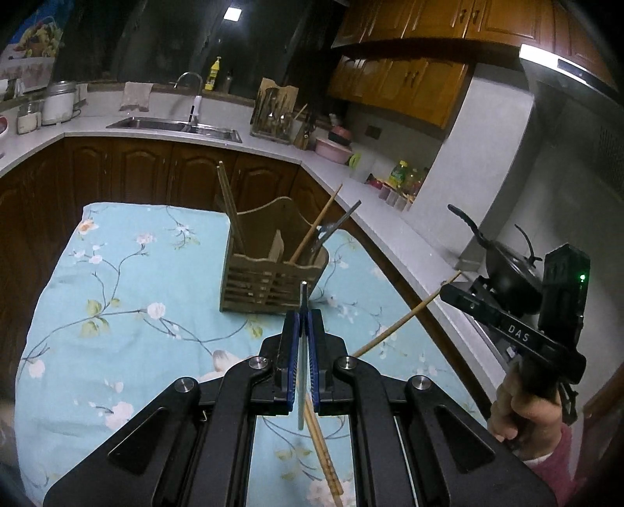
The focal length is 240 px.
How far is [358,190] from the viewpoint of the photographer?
1160 millimetres

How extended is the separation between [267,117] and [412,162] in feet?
3.152

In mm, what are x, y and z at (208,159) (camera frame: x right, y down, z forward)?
(-485, -507, 1129)

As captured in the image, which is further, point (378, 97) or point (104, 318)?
point (378, 97)

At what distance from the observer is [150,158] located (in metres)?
0.998

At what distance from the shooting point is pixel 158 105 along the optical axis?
1220 mm

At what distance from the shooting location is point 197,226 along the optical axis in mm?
529

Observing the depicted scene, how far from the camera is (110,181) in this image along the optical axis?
3.182 ft

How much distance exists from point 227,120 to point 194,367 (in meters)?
1.674

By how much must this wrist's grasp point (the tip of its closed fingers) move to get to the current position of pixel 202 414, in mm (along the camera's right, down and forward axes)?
(-29, 13, -74)

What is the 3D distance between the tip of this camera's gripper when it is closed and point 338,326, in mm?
327

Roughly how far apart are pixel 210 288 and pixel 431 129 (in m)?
1.230

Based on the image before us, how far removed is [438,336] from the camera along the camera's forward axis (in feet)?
1.643

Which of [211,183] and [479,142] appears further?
[211,183]

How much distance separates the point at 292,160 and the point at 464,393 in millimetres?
1311

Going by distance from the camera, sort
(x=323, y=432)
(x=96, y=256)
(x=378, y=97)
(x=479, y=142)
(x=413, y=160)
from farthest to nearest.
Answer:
(x=413, y=160) → (x=378, y=97) → (x=479, y=142) → (x=96, y=256) → (x=323, y=432)

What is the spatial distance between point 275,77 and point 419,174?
1.297 meters

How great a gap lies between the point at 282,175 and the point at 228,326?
3.725ft

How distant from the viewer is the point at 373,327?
0.464 metres

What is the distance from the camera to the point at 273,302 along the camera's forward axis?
0.390 metres

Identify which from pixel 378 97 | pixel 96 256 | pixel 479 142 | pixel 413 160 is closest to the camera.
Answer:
pixel 96 256

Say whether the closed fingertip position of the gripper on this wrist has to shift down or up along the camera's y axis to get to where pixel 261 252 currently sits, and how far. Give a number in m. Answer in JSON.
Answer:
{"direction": "up", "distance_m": 0.042}

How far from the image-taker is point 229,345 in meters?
0.325

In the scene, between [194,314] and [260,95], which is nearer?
[194,314]

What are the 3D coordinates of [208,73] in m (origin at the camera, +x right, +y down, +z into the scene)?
(-0.673, -1.340, 1.287)

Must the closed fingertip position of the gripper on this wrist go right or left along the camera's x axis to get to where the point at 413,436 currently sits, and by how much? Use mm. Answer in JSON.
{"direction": "right", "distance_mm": 30}

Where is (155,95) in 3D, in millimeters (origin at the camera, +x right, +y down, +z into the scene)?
(-1008, -1115, 1159)
